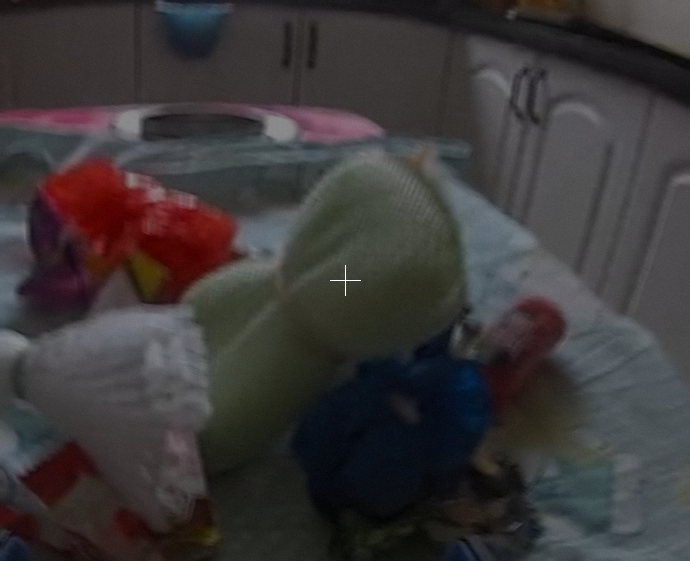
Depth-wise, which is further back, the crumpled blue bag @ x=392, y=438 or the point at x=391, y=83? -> The point at x=391, y=83.
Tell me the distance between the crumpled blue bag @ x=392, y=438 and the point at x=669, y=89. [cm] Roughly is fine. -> Around 91 centimeters.
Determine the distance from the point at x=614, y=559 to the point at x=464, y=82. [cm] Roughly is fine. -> Around 153 centimeters.
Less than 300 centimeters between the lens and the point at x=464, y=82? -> Yes.
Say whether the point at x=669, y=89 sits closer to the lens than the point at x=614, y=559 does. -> No.
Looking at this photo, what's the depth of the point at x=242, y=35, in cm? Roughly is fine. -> Around 150 centimeters.
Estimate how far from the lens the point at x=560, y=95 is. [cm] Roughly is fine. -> Around 119 centimeters.
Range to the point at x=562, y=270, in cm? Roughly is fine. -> Around 43 centimeters.
